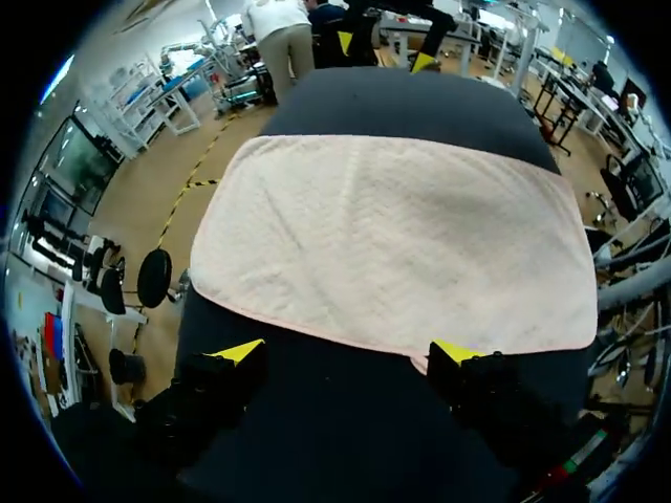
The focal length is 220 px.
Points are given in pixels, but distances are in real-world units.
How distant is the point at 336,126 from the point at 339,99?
0.123 metres

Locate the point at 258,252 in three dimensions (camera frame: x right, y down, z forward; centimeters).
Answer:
(-11.8, -1.1, 29.1)

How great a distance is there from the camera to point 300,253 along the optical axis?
284mm

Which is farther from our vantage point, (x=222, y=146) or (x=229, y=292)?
(x=222, y=146)

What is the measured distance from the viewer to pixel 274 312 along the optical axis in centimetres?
25.9

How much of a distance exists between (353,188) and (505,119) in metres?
0.449

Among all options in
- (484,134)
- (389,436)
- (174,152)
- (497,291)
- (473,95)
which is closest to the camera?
(389,436)

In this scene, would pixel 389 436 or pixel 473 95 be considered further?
pixel 473 95

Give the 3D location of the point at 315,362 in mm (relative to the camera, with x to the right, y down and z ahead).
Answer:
(-34, 119, 237)

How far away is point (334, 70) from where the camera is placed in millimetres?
498

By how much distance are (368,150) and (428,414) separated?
38.9 cm

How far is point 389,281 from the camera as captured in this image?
258 millimetres

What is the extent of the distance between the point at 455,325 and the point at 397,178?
219mm

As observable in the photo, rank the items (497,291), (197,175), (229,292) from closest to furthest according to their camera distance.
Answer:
(497,291) < (229,292) < (197,175)

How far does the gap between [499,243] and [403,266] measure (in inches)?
5.86

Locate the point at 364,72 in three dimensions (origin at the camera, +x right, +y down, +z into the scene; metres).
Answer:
(0.058, -0.541, 0.472)

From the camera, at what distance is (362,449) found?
0.626ft

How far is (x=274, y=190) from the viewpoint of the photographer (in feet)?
1.066

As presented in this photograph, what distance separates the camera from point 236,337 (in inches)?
10.05

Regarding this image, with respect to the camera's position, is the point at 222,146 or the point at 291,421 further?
the point at 222,146

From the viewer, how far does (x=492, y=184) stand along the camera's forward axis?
28.9cm

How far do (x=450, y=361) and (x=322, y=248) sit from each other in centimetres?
22.2

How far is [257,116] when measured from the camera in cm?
168.0
